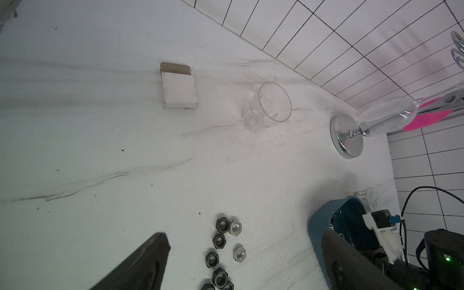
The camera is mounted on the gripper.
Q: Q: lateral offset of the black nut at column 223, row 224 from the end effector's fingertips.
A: Approximately 1.1in left.
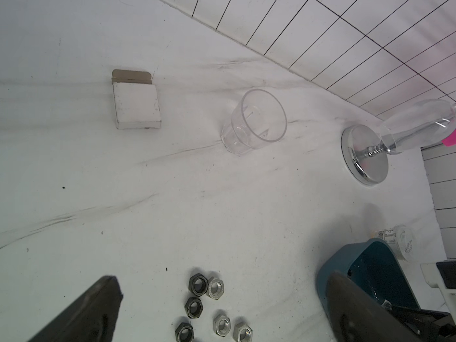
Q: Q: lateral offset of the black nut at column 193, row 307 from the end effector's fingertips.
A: Approximately 1.1in left.
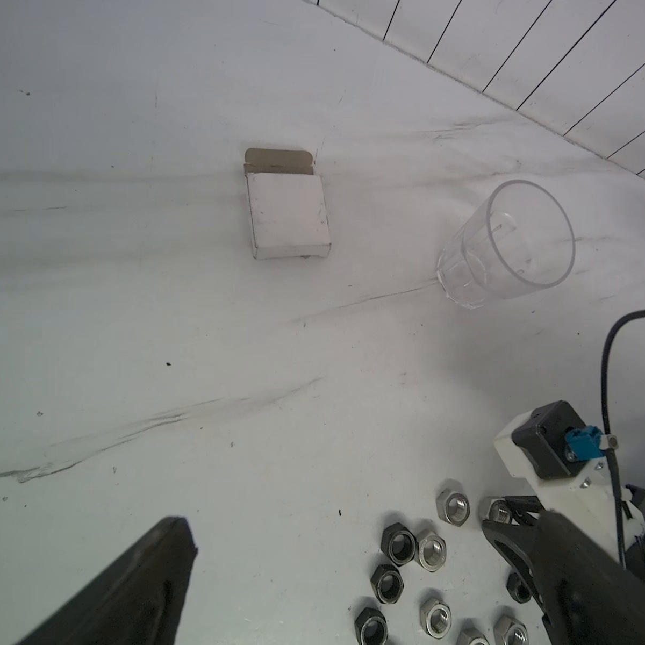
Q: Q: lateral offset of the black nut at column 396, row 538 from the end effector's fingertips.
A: Approximately 1.5in right.
